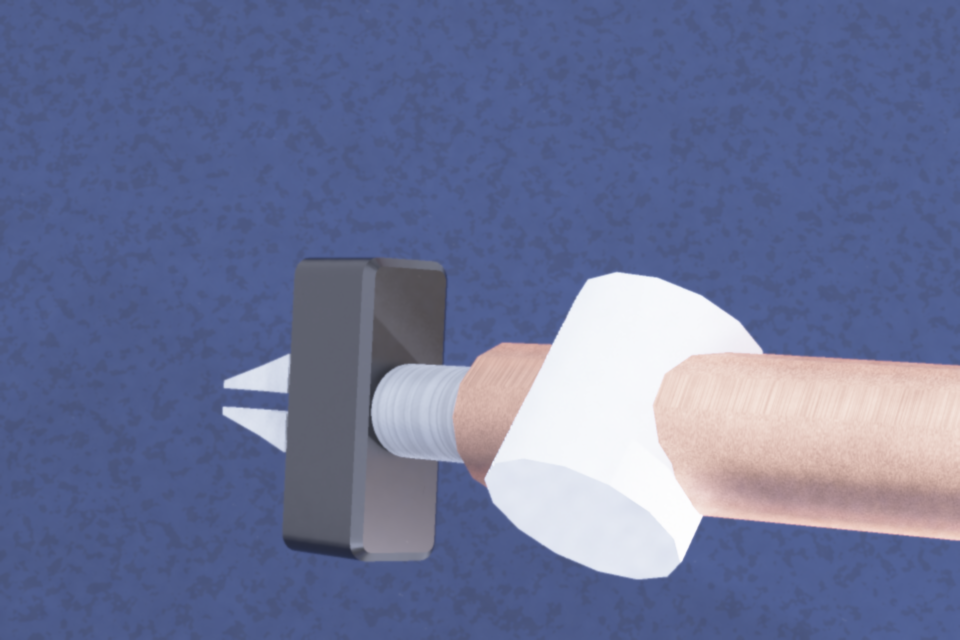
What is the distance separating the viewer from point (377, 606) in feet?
7.733

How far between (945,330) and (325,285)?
1.439 m

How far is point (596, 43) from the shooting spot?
265.2 cm

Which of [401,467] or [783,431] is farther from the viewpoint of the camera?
[401,467]

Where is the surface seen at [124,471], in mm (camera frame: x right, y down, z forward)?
(-325, 139, 2420)

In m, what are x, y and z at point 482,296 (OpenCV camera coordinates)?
(0.002, -0.022, 2.511)

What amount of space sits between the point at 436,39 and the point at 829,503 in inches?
68.46

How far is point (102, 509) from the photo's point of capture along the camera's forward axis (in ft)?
7.878

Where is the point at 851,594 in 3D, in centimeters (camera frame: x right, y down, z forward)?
(33.2, 24.6, 236.6)

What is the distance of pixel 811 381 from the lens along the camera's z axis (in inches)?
37.96

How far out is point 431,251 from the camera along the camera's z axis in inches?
99.78

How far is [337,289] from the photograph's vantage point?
3.751ft

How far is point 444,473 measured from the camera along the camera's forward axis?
2.421 metres

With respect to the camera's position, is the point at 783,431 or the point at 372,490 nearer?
the point at 783,431

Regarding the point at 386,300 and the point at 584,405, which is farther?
the point at 386,300

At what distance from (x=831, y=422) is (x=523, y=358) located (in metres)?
0.149

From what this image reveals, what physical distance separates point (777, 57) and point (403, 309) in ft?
5.132

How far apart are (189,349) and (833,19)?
735 millimetres

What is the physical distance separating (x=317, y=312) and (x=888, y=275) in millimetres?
1447

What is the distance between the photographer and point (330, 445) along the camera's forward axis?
1.142 m

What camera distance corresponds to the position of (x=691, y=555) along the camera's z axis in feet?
7.818
